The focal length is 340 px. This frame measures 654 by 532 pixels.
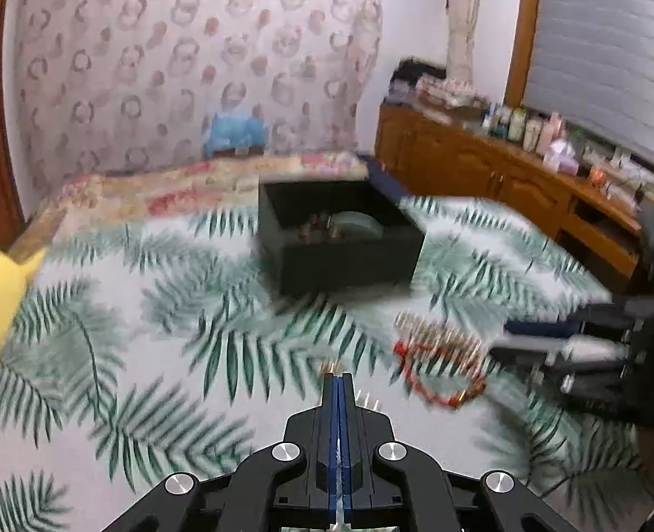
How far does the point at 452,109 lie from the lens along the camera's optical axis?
5.350 ft

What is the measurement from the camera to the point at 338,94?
2032 millimetres

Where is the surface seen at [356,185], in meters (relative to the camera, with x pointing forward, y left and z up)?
(0.379, -0.032, 0.091)

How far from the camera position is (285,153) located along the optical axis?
214.1 cm

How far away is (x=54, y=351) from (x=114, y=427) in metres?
0.100

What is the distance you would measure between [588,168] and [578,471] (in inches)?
63.71

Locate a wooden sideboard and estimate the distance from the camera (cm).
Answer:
(504,187), 137.0 cm

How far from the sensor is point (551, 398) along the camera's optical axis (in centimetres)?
21.6

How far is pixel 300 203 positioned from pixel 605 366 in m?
0.320

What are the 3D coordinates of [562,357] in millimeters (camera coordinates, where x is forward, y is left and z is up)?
(170, -147, -53)

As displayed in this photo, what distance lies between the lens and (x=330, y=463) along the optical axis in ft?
0.244

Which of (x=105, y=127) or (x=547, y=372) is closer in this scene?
(x=547, y=372)

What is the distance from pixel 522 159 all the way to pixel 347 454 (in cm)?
154.4

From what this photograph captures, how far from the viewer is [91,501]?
124 mm

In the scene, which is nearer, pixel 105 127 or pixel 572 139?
pixel 572 139

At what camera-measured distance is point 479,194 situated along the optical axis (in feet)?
4.989

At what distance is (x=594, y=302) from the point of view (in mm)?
210

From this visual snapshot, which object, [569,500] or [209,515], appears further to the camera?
[569,500]
